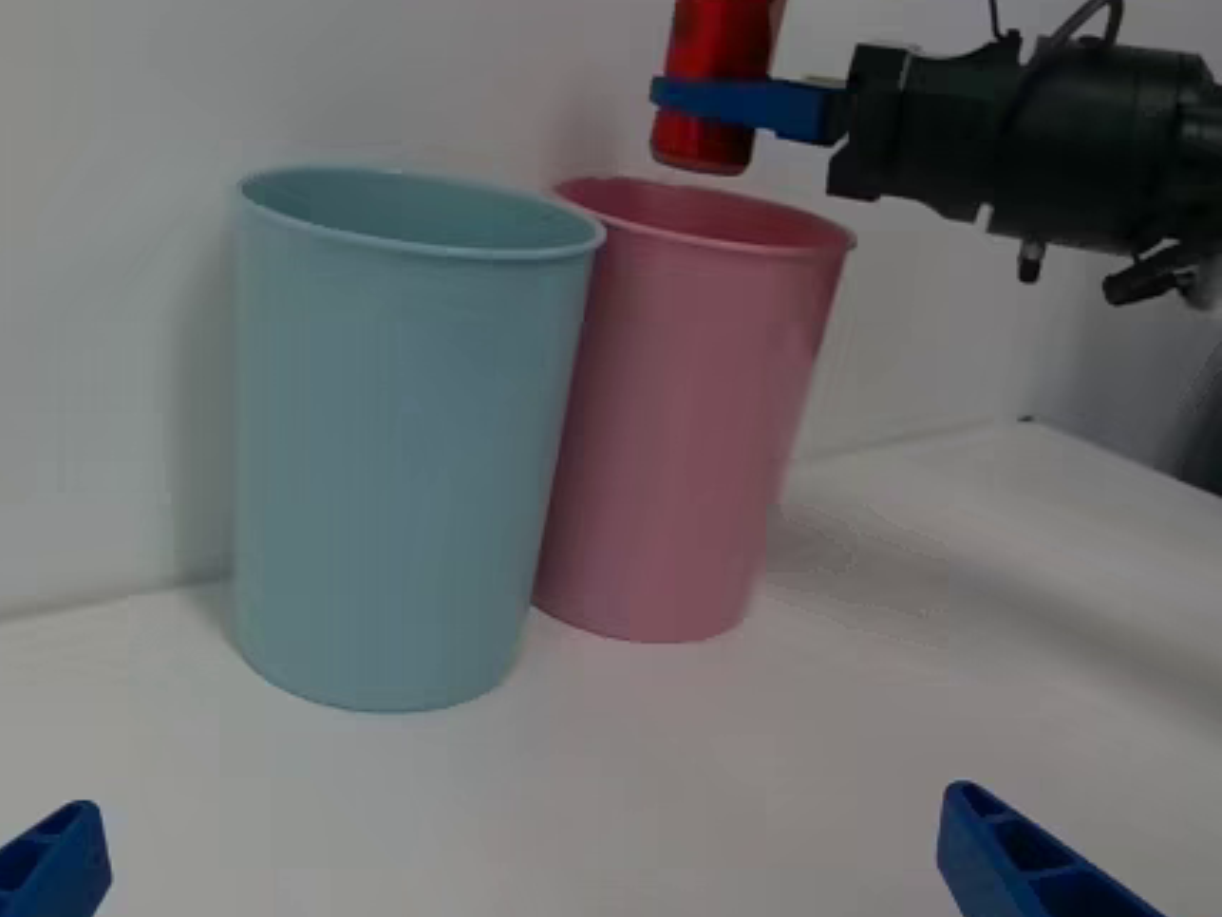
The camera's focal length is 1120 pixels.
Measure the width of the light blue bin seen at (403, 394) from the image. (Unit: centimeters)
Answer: About 13.2 cm across.
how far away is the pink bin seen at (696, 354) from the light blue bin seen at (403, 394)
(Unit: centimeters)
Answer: ~15.2 cm
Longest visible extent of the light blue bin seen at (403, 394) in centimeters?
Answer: It measures roughly 25.3 cm.
